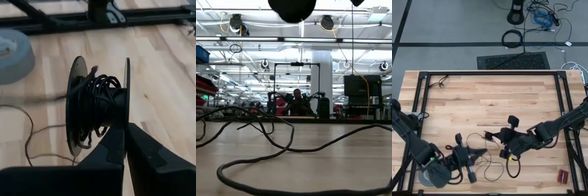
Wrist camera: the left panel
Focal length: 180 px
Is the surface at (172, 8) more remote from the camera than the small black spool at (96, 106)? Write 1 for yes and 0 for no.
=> 1
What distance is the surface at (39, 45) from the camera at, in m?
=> approx. 0.483 meters
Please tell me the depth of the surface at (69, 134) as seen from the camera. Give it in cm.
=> approx. 11.1 centimeters
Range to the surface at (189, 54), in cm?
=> approx. 48.9 centimeters
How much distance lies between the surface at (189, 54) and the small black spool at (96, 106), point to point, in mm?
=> approx. 472 millimeters
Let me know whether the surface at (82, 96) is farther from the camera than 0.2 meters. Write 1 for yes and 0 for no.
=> 0
